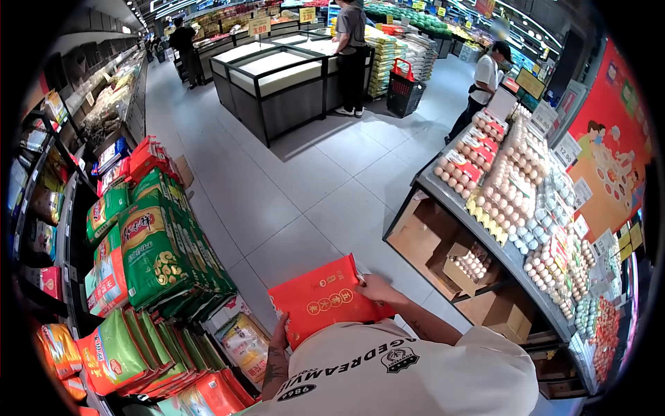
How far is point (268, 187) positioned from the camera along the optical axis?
1788mm

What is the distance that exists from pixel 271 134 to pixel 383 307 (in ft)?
5.936

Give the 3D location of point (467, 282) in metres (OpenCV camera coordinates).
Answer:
(0.829, 0.440, 1.082)

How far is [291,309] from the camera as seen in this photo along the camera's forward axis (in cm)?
63.8

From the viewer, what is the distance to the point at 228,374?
838mm

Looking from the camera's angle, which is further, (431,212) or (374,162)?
(374,162)

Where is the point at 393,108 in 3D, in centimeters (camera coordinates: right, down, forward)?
(76.2, -133.2, 245.8)

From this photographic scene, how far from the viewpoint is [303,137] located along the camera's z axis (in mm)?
2139

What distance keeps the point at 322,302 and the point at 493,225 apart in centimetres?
84.1

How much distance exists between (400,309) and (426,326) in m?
0.083

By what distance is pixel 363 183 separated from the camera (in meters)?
1.854

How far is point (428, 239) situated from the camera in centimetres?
153.9

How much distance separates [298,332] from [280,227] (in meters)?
1.167

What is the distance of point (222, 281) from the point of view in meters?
1.180

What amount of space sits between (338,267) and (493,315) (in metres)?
1.432

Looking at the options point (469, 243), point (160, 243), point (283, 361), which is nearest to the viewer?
point (283, 361)

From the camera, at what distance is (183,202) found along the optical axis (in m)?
1.487

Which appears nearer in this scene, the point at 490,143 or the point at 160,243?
the point at 160,243

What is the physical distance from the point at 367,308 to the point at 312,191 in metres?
1.344

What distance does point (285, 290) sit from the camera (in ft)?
2.228

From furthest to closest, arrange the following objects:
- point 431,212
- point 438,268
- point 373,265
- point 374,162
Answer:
1. point 374,162
2. point 431,212
3. point 373,265
4. point 438,268

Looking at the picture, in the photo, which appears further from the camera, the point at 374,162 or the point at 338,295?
the point at 374,162

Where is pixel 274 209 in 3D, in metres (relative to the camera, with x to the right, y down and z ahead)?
(-0.511, -0.019, 1.750)
